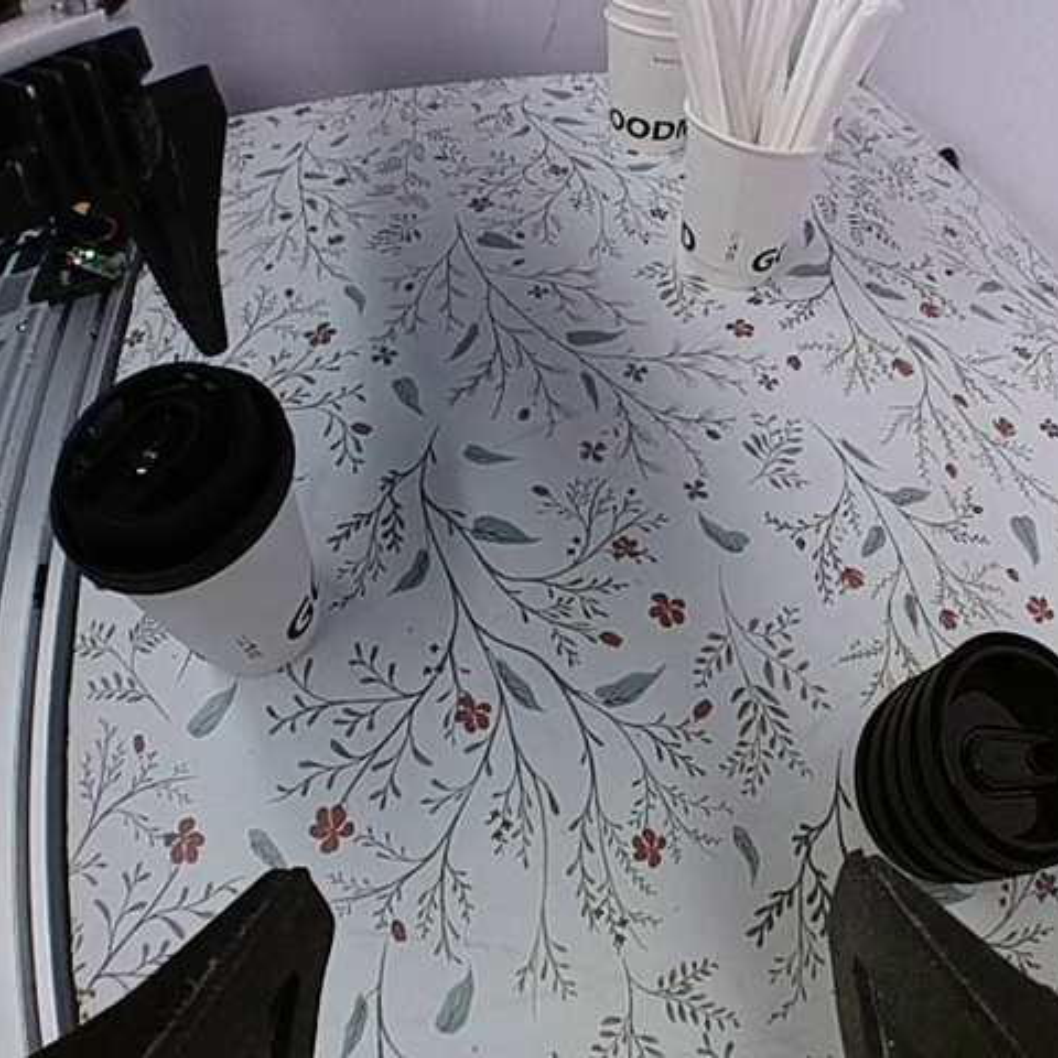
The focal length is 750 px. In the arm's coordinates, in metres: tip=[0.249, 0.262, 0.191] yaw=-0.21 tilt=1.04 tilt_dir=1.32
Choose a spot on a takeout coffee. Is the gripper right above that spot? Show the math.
Takeout coffee: pixel (186, 519)
Spot straight below the gripper: (541, 951)
Offset right in the picture ≈ -0.108 m
Offset up in the picture ≈ 0.108 m
Picture right, in the arm's axes = (cos(yaw), sin(yaw)) = (cos(-0.21), sin(-0.21)) = (0.978, -0.208)
Picture up, in the arm's axes = (-sin(yaw), cos(yaw)) = (0.208, 0.978)
Move = offset right × picture right + offset up × picture up = -0.108 × (0.978, -0.208) + 0.108 × (0.208, 0.978) = (-0.083, 0.128) m
Target = tip + move = (0.249, 0.262) + (-0.083, 0.128) = (0.166, 0.390) m
Distance to move = √((-0.083)² + 0.128²) = 0.153 m
Lined up (within 0.02 m)? 0.153 ≥ 0.02, so no
